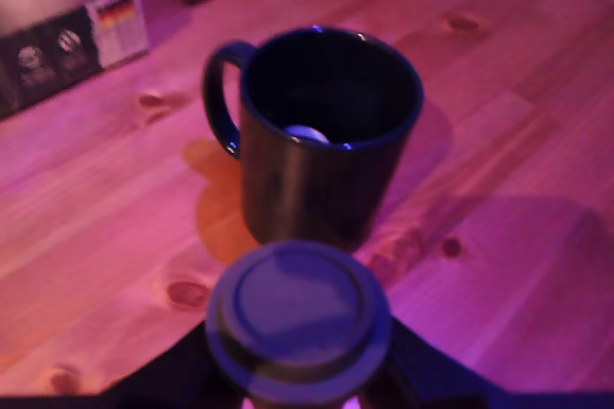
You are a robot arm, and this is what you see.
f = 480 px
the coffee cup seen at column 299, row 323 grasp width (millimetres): 33
